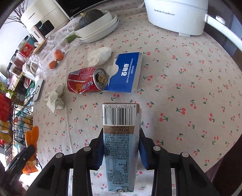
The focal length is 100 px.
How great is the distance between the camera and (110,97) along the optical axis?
194mm

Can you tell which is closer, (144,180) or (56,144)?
(144,180)

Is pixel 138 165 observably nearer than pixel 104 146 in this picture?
No

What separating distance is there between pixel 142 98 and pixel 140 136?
86 millimetres

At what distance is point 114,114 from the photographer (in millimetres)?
86

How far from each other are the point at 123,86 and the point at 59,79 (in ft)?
0.812

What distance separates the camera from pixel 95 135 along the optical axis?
172mm

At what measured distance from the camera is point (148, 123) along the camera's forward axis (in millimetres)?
148

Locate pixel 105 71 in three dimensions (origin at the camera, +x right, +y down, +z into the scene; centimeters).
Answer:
(-3.8, -6.5, 22.4)

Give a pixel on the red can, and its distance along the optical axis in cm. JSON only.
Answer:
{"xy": [85, 82], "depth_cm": 18.8}

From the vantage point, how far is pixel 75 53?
30.9 cm

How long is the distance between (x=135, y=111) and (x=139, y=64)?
11.9cm

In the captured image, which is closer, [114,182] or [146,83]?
[114,182]

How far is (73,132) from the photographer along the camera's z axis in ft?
0.621

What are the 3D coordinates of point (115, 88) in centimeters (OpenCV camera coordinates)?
(-1.1, -1.7, 17.2)

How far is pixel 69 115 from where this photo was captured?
8.21 inches

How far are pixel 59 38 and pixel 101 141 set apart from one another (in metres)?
0.503

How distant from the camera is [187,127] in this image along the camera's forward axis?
12.3cm
